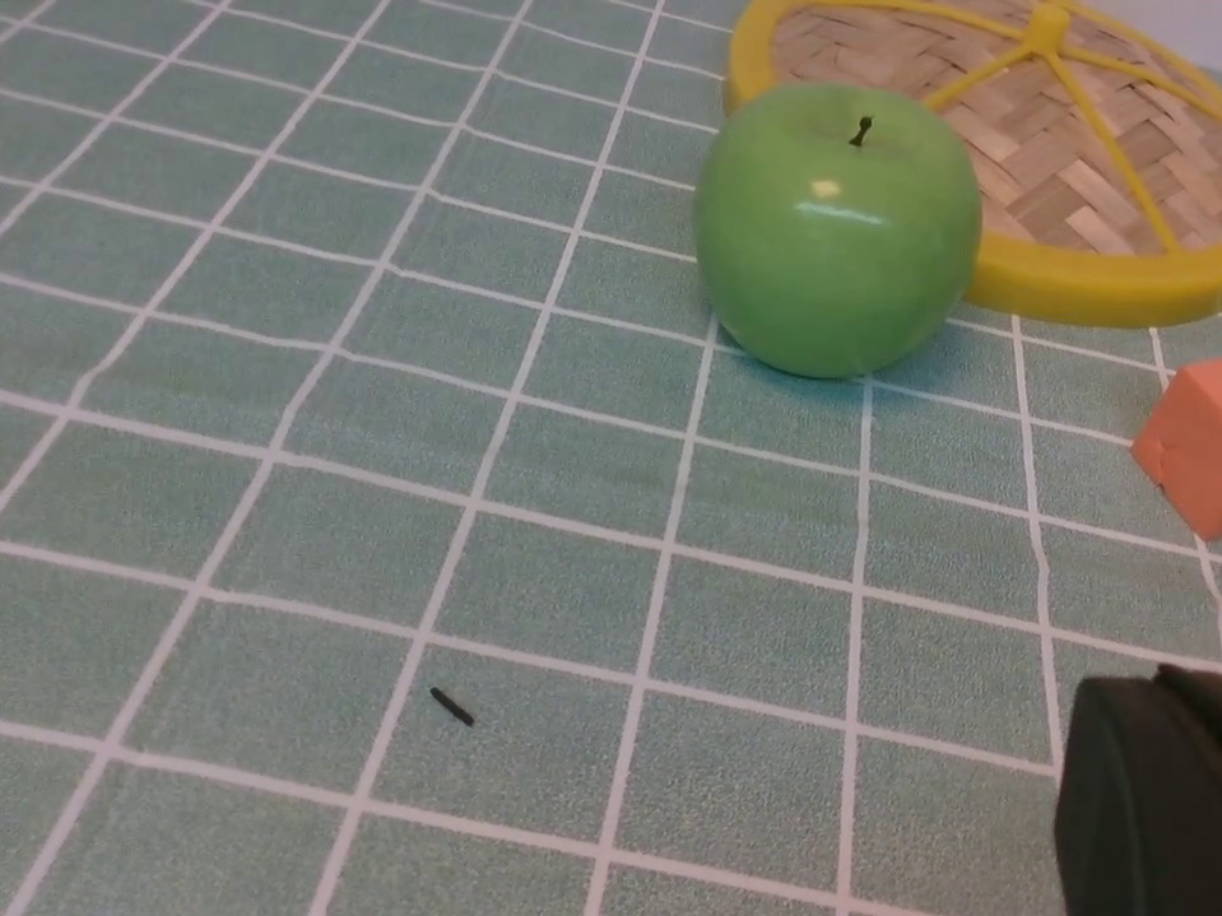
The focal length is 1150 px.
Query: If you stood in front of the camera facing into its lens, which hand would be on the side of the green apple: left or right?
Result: left
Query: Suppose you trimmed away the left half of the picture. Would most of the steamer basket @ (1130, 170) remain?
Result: yes
